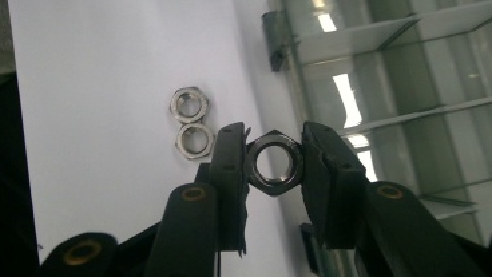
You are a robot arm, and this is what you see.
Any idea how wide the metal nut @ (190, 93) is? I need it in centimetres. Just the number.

2.1

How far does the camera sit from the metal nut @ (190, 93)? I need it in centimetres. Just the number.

17.2

